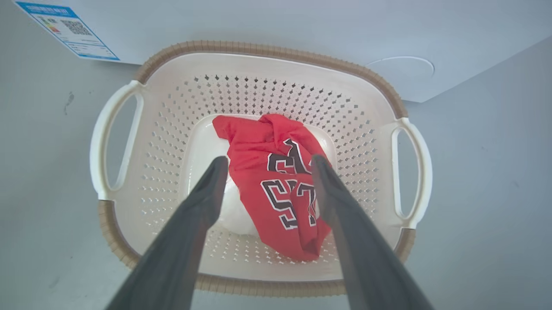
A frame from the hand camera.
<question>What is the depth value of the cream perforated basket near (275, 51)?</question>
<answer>23.8 centimeters.</answer>
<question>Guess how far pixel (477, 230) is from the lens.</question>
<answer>37.0 centimeters.</answer>
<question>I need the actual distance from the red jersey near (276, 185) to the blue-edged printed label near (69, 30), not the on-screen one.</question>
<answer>34.8 centimeters.</answer>
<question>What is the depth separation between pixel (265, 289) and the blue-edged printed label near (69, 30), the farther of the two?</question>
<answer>9.3 centimeters.</answer>
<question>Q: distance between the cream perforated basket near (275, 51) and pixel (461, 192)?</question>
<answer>42.8 centimeters.</answer>
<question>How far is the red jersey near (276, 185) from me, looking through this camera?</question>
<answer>24.7 centimeters.</answer>
